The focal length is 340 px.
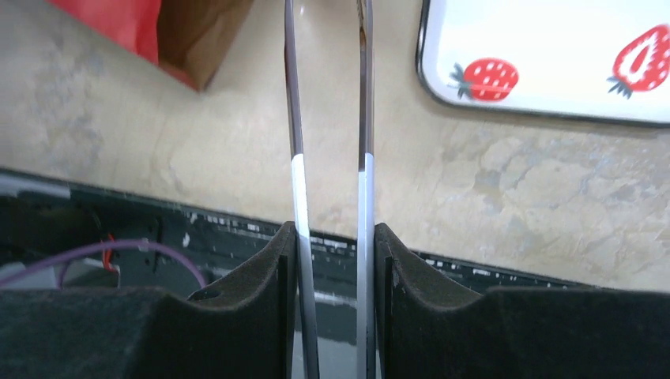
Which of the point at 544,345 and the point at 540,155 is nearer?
the point at 544,345

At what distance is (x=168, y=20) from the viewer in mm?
366

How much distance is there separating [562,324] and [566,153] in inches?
14.24

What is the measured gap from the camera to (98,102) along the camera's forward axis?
16.06 inches

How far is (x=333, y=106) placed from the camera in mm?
363

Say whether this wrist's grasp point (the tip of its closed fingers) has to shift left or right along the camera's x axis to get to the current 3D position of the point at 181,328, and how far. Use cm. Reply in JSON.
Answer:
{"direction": "left", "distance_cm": 1.9}

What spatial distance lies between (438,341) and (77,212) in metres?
0.472

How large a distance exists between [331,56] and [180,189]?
23.1cm

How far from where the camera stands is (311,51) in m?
0.361

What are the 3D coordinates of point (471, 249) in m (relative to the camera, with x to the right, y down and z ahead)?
(0.136, 0.058, 0.355)

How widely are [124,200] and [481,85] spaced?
16.65 inches

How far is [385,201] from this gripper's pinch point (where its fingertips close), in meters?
0.220

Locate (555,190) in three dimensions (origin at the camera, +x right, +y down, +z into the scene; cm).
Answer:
(21.3, -0.3, 33.5)

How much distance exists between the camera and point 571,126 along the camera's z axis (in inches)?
12.88

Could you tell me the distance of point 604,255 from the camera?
1.095ft

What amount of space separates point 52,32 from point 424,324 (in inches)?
21.69

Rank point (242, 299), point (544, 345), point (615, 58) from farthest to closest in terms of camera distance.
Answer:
point (615, 58), point (242, 299), point (544, 345)

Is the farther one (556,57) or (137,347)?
(556,57)

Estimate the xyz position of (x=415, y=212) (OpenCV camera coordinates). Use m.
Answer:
(0.079, 0.019, 0.360)

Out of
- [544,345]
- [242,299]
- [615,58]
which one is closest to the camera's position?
[544,345]

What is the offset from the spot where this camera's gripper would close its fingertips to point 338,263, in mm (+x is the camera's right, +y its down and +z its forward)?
(-2, 60, 226)

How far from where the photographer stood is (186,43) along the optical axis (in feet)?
1.216

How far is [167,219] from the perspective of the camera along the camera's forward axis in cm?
40.4

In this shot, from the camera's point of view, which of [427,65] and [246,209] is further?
[246,209]

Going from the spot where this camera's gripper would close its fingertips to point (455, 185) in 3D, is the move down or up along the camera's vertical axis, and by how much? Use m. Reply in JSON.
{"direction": "up", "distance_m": 0.024}

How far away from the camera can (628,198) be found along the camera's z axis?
1.066 ft

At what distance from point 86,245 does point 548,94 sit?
20.21 inches
